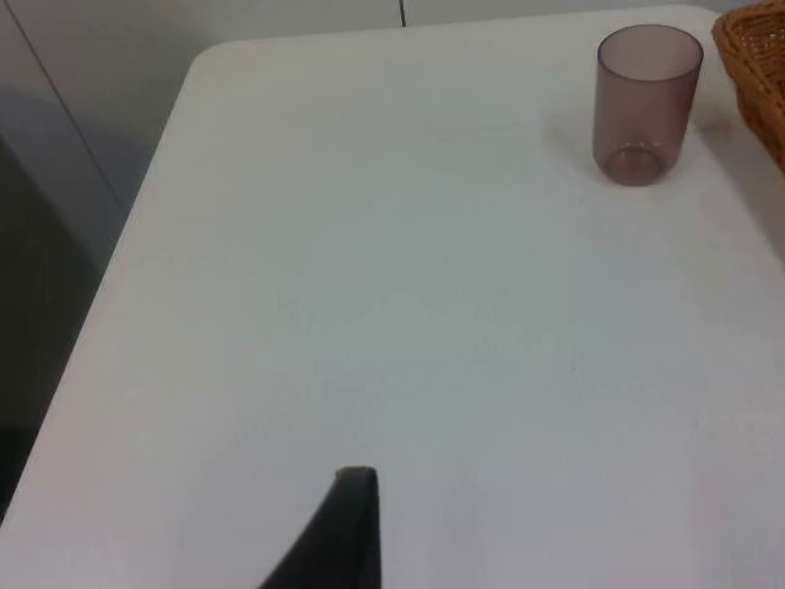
What distance is the purple cup from the camera at in inches? Just the number.
Answer:
20.0
Can you estimate how wide the purple cup actually is in inches? Just the number.
Answer:
2.5
how long is the purple cup
I need it in inches. Just the number.
Answer:
4.4
What is the depth value of the basket in inches? Just the number.
Answer:
20.9
